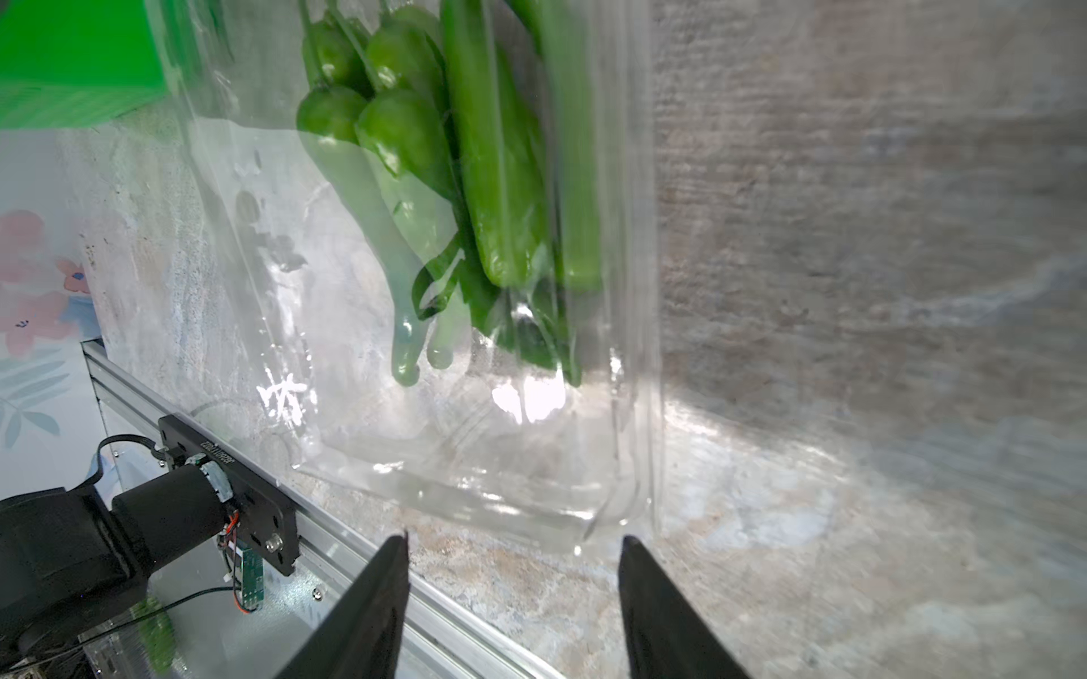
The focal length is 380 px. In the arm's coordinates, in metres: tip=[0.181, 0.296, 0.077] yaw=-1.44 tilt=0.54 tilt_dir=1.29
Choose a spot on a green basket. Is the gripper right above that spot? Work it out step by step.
Green basket: at (81, 69)
Spot straight below the gripper: (605, 436)
Offset right in the picture ≈ -0.225 m
Offset up in the picture ≈ 0.138 m
Picture right, in the arm's axes = (cos(yaw), sin(yaw)) = (cos(-1.44), sin(-1.44)) = (0.130, -0.991)
Picture up, in the arm's axes = (-sin(yaw), cos(yaw)) = (0.991, 0.130)
Move = offset right * picture right + offset up * picture up = -0.225 * (0.130, -0.991) + 0.138 * (0.991, 0.130) = (0.108, 0.241) m
New position = tip + move = (0.181, 0.296) + (0.108, 0.241) = (0.289, 0.537) m
Distance to move = sqrt(0.108^2 + 0.241^2) = 0.264 m
Lined up (within 0.02 m)? 0.264 >= 0.02, so no
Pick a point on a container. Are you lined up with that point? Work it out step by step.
Container: at (398, 390)
Spot straight below the gripper: (605, 436)
Offset right in the picture ≈ -0.112 m
Offset up in the picture ≈ -0.003 m
Picture right, in the arm's axes = (cos(yaw), sin(yaw)) = (cos(-1.44), sin(-1.44)) = (0.130, -0.991)
Picture up, in the arm's axes = (-sin(yaw), cos(yaw)) = (0.991, 0.130)
Move = offset right * picture right + offset up * picture up = -0.112 * (0.130, -0.991) + (-0.003) * (0.991, 0.130) = (-0.018, 0.111) m
New position = tip + move = (0.181, 0.296) + (-0.018, 0.111) = (0.163, 0.407) m
Distance to move = sqrt((-0.018)^2 + 0.111^2) = 0.112 m
Lined up (within 0.02 m)? 0.112 >= 0.02, so no
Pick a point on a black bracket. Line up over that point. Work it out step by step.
Black bracket: at (266, 507)
Spot straight below the gripper: (605, 436)
Offset right in the picture ≈ -0.259 m
Offset up in the picture ≈ -0.121 m
Picture right, in the arm's axes = (cos(yaw), sin(yaw)) = (cos(-1.44), sin(-1.44)) = (0.130, -0.991)
Picture up, in the arm's axes = (-sin(yaw), cos(yaw)) = (0.991, 0.130)
Move = offset right * picture right + offset up * picture up = -0.259 * (0.130, -0.991) + (-0.121) * (0.991, 0.130) = (-0.154, 0.241) m
New position = tip + move = (0.181, 0.296) + (-0.154, 0.241) = (0.027, 0.537) m
Distance to move = sqrt((-0.154)^2 + 0.241^2) = 0.286 m
Lined up before moving (within 0.02 m)? 0.286 >= 0.02, so no
